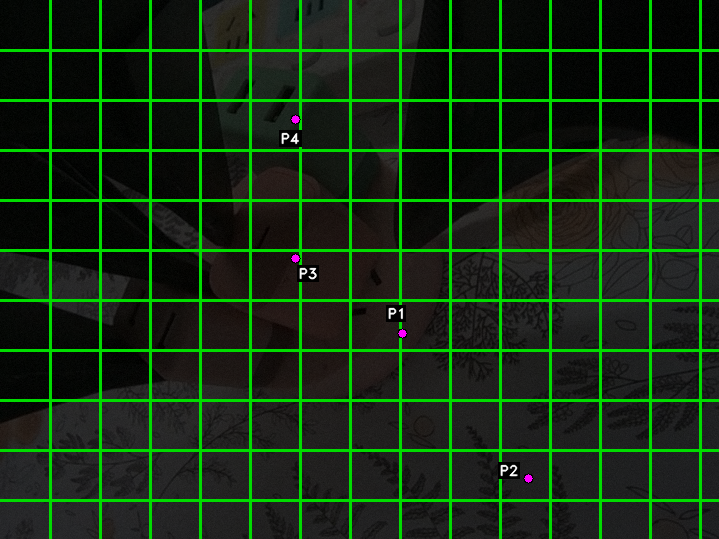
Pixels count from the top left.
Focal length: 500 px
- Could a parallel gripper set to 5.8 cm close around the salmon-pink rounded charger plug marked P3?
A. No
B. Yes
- B
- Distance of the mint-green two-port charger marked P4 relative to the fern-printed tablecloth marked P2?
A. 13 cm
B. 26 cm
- A
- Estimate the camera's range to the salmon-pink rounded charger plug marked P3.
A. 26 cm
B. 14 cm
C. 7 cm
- B
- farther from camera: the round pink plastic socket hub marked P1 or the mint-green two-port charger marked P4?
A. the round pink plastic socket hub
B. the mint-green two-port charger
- A
